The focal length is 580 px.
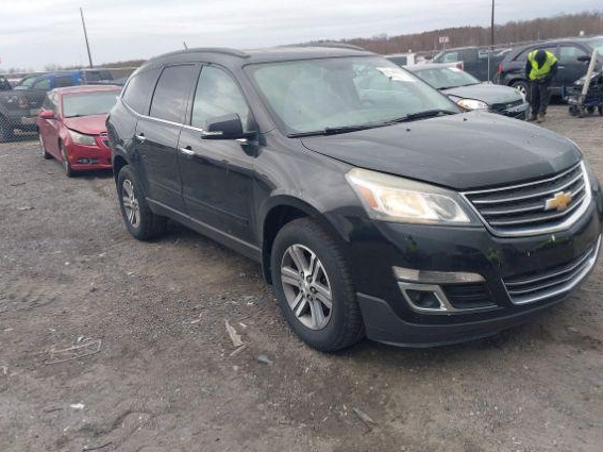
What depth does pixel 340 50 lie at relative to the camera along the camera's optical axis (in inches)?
192

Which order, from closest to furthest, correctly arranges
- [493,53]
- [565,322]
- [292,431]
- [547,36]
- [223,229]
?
[292,431] < [565,322] < [223,229] < [493,53] < [547,36]

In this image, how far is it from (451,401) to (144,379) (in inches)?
70.6

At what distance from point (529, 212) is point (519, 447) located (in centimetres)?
119

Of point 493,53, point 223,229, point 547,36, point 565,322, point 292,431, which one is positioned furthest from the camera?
point 547,36

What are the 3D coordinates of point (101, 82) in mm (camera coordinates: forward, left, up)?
(18051, 6176, 4437)

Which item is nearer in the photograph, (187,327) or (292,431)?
(292,431)

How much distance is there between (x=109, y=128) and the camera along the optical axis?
21.1 feet

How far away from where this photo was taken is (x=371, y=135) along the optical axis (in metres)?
3.68

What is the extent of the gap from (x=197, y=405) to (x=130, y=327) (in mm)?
1262

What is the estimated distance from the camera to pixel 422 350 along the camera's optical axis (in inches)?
140

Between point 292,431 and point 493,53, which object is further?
point 493,53

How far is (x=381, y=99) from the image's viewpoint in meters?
4.37

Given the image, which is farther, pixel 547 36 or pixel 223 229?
pixel 547 36

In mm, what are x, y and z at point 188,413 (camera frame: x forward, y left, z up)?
(3136, 605, -1004)

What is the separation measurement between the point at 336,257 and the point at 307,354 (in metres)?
0.74

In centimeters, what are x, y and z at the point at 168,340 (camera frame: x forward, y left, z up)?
(397, 90, -78)

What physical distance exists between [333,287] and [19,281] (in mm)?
3438

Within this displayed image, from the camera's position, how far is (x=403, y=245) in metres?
2.97

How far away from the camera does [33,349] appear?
13.1ft

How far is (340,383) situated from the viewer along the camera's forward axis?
3.28m

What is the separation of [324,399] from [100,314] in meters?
2.16

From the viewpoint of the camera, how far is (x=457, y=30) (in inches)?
2131
